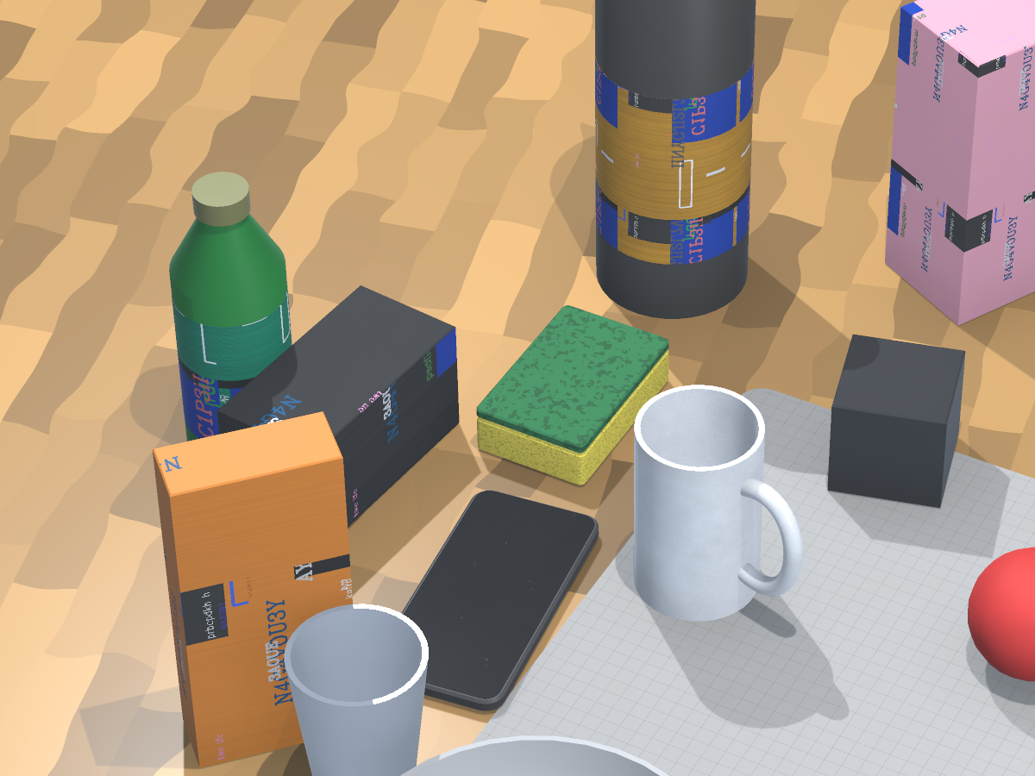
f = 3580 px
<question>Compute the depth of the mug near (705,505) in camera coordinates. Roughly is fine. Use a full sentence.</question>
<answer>The mug near (705,505) appears at a camera distance of 6 feet.</answer>
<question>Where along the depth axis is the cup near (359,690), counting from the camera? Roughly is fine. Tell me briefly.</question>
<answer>The cup near (359,690) is at a depth of 6 feet.</answer>
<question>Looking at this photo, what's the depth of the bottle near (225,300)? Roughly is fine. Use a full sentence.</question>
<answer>The image puts the bottle near (225,300) at a depth of 6 feet.</answer>
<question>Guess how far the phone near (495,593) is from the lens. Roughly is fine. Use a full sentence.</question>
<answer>The distance between the camera and the phone near (495,593) comes out to 6 feet.</answer>
